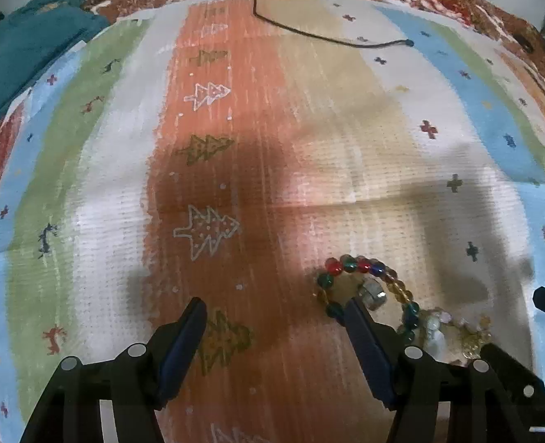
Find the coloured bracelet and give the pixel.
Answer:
(352, 264)

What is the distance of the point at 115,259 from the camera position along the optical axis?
5.56 inches

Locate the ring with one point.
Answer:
[372,292]

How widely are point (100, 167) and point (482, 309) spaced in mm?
314

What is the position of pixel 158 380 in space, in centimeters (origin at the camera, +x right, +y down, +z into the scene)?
(-3.6, 4.9, 6.1)

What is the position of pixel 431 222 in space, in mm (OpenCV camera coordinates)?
(112, -1, 154)

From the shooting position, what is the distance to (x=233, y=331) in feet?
0.422

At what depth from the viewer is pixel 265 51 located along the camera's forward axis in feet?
0.730

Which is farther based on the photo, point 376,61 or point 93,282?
point 376,61

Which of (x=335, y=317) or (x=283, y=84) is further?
(x=283, y=84)

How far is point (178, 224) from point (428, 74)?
12.11 inches

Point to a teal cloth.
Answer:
[24,54]

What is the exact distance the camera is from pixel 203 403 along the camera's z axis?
109mm

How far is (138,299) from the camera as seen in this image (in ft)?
0.435

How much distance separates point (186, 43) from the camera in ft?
0.771

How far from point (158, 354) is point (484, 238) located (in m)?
0.223

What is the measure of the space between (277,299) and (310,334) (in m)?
0.027

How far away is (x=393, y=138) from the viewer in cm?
17.8

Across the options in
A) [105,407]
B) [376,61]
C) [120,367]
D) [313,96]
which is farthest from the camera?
[376,61]

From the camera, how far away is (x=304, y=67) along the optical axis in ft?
0.697
